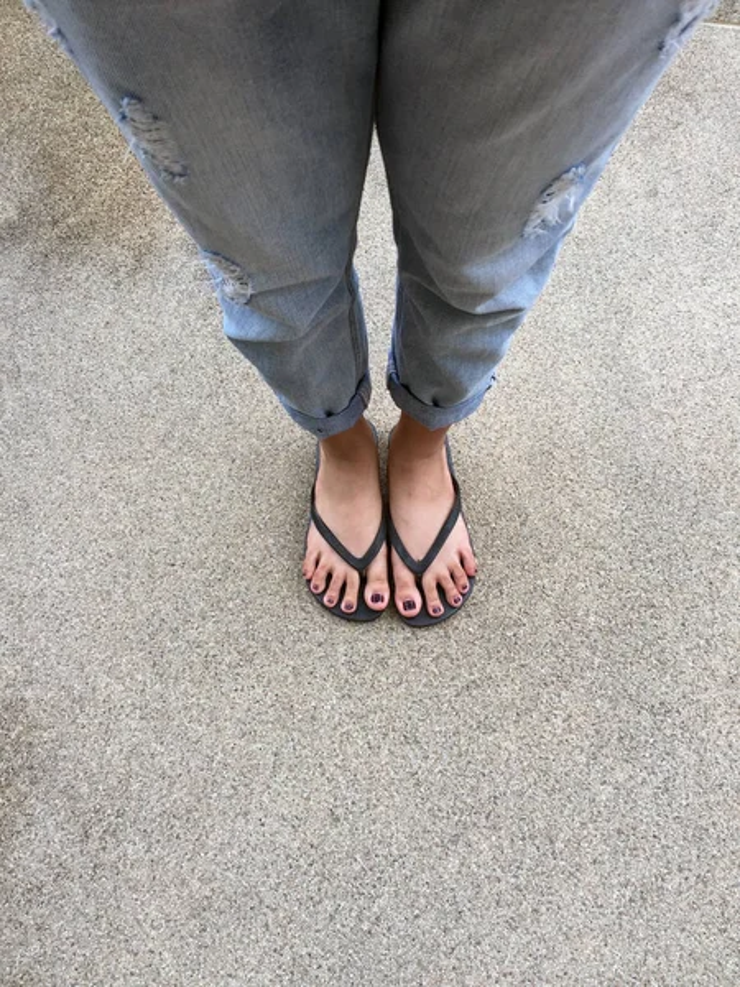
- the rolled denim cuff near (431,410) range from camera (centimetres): 94
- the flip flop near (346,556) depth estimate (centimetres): 107
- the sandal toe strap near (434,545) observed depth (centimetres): 107
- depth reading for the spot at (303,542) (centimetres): 111
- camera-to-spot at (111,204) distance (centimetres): 134
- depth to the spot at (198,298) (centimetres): 126
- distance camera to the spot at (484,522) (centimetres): 112
